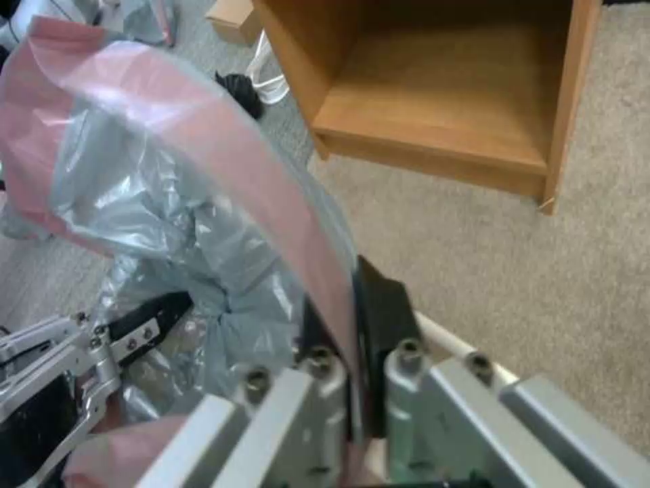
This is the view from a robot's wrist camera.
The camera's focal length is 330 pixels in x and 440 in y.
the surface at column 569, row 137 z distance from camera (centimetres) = 41.1
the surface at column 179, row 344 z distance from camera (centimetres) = 20.8
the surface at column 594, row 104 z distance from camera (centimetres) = 48.2
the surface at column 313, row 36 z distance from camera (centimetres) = 57.6
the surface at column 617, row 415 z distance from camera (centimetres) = 33.9
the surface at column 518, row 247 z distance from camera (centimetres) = 44.5
